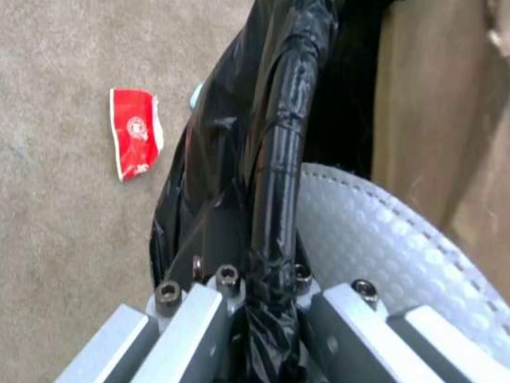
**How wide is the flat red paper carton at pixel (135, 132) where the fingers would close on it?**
10.2 centimetres

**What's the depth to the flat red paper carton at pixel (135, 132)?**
63.4 centimetres

